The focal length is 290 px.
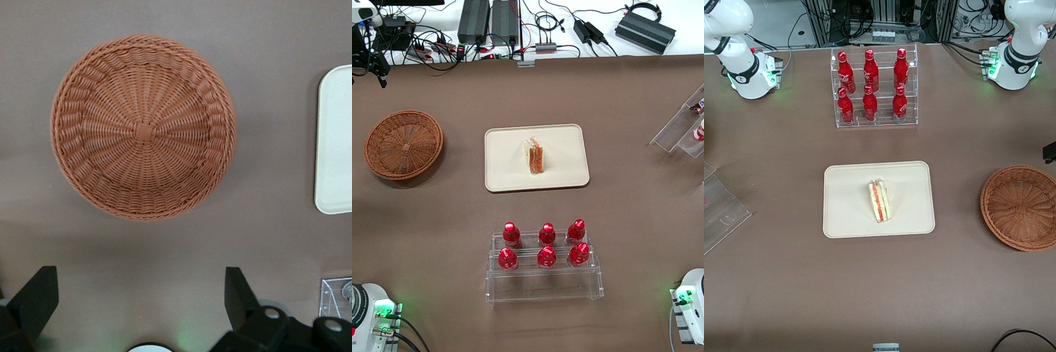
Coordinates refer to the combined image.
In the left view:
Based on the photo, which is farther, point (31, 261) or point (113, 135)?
point (31, 261)

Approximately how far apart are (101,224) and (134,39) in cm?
34.0

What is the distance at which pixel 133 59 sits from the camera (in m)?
0.43

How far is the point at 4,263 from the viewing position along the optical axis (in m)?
0.58

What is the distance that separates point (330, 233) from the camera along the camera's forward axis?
1.883 ft

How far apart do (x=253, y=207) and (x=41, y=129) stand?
0.42m

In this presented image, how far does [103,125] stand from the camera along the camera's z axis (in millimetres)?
483

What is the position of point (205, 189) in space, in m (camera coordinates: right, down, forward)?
(0.048, 0.023, 0.476)

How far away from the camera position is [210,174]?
47.8 cm

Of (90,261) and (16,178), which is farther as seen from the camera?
(90,261)

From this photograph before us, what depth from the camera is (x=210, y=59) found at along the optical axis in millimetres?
464

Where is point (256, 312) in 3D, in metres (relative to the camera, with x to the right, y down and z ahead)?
(0.030, 0.051, 0.106)

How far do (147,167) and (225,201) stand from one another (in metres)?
0.16

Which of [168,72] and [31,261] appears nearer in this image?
[168,72]

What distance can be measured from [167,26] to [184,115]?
14.0 centimetres

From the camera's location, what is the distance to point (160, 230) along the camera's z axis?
1.848ft

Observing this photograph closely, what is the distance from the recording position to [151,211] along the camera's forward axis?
497 mm
